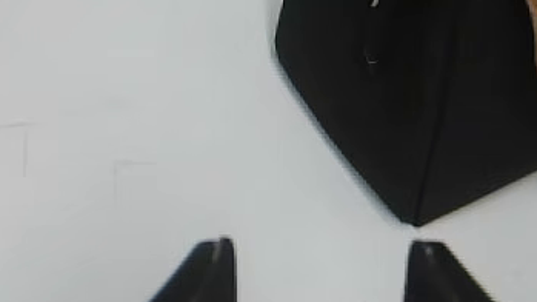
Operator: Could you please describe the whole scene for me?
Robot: The view looks onto a pale, mostly bare surface with a few faint line marks on the left. A black, fabric-like object with a pointed lower corner comes in from the top right, and a bit of something tan or orange shows at the right edge. Two blurry dark gripper fingers are at the bottom, with a space between them.
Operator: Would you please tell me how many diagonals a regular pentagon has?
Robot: A regular pentagon has five diagonals.
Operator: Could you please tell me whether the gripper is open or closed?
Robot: It looks open.
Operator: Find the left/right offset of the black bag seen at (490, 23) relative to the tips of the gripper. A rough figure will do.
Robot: 73 millimetres to the right
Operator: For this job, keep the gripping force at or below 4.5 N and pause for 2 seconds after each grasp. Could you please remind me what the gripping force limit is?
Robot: The gripping force limit is 4.5 N.
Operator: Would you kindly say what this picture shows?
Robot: A dark fabric item, possibly a bag or pouch, lies on a pale surface, with two dark gripper tips at the bottom edge.
